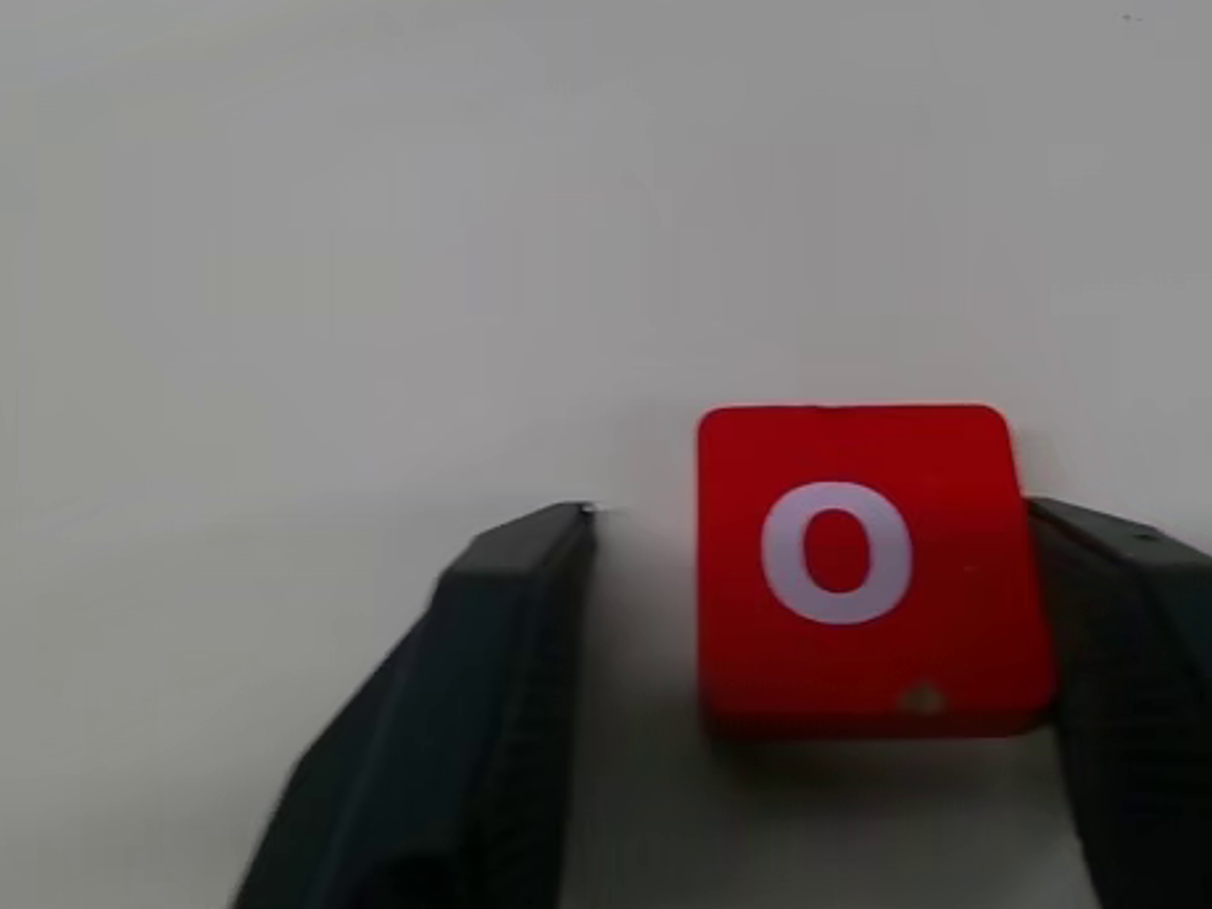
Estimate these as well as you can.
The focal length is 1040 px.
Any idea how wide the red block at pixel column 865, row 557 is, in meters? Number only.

0.030

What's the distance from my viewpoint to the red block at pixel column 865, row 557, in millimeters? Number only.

94

